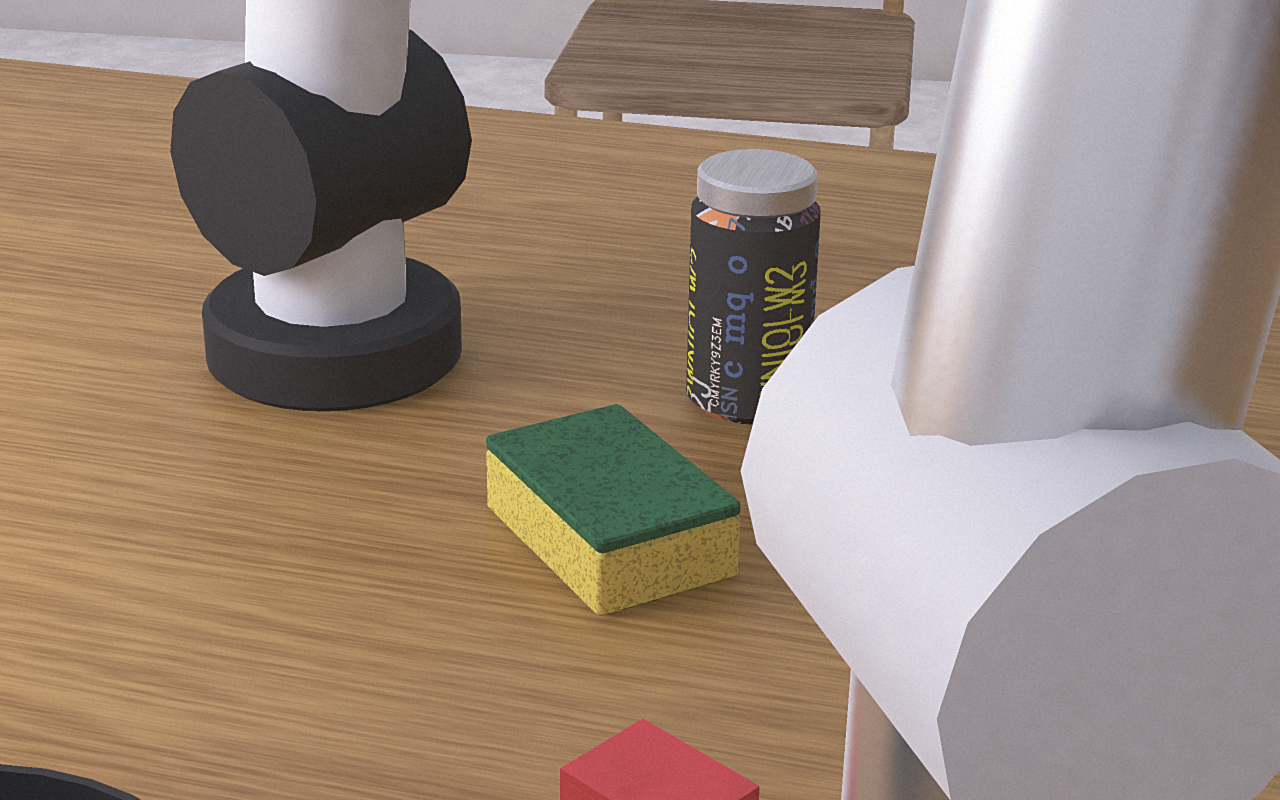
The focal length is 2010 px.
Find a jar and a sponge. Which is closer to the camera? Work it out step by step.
Jar: pixel (749, 275), depth ≈ 93.0 cm
Sponge: pixel (612, 508), depth ≈ 82.3 cm
Comparison: 82.3 < 93.0
Closer to the camera: sponge
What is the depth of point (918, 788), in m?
0.488
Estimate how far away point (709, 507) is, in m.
0.825
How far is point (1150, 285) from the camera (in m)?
0.422
